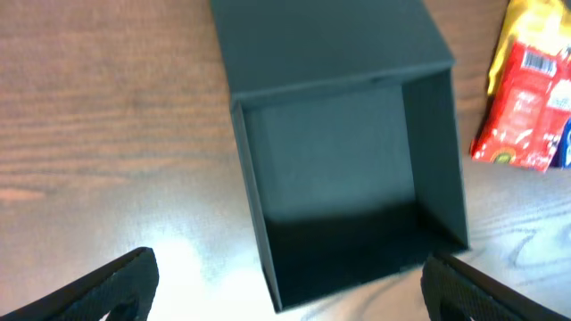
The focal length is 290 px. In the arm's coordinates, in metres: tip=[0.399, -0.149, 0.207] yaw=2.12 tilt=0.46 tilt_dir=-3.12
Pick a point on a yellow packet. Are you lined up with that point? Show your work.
Yellow packet: at (538, 18)
Going straight down, the gripper lands at: (237, 179)
Gap right in the picture ~ 0.337 m
Gap up in the picture ~ 0.185 m
Picture right, in the arm's axes = (cos(yaw), sin(yaw)) = (cos(2.12), sin(2.12)) = (-0.522, 0.853)
Picture up, in the arm's axes = (-sin(yaw), cos(yaw)) = (-0.853, -0.522)
Move = gap right * picture right + gap up * picture up = 0.337 * (-0.522, 0.853) + 0.185 * (-0.853, -0.522) = (-0.334, 0.191) m
New position = tip + move = (0.399, -0.149) + (-0.334, 0.191) = (0.065, 0.042) m
Length of the move = sqrt((-0.334)**2 + 0.191**2) = 0.385 m
Lined up (within 0.02 m)? 0.385 >= 0.02, so no
